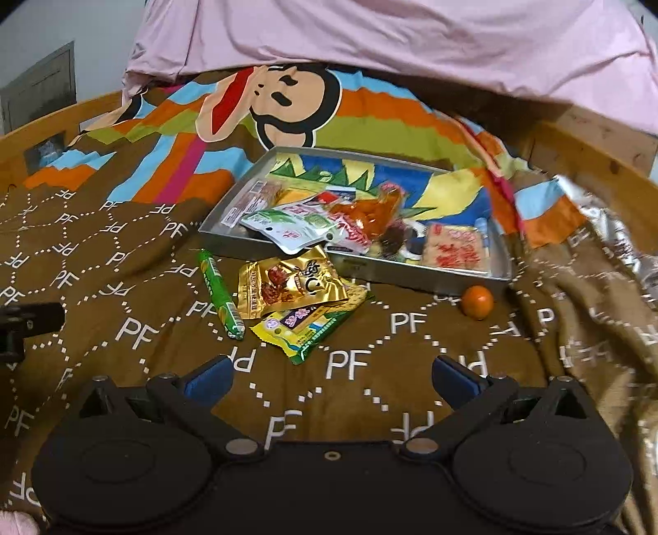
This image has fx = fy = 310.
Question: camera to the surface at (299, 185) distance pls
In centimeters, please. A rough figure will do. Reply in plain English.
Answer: About 46 centimetres.

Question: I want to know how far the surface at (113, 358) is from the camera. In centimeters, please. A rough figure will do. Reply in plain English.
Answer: Somewhere near 19 centimetres.

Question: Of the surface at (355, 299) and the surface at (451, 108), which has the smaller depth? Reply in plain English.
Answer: That's the surface at (355, 299).

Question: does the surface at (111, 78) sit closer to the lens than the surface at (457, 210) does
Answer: No.

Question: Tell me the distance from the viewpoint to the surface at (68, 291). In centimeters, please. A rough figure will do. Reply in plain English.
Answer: It's roughly 23 centimetres from the lens.

